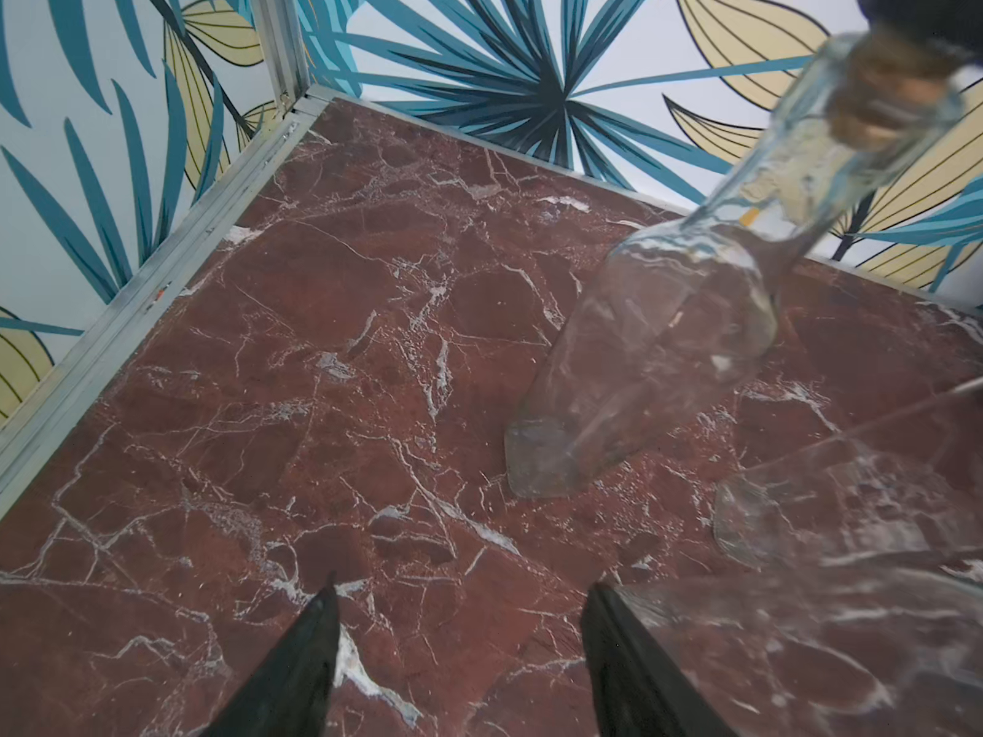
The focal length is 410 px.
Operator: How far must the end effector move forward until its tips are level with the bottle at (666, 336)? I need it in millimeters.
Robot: Roughly 58 mm ahead of the tips.
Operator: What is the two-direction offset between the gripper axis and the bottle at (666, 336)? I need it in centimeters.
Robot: Move the gripper 6.4 cm right and 3.7 cm up.
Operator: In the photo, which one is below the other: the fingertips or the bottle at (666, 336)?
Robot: In the photo, the fingertips are below the bottle at (666, 336).
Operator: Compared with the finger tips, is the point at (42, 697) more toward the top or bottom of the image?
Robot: The point at (42, 697) is nearer the bottom of the image than the finger tips.
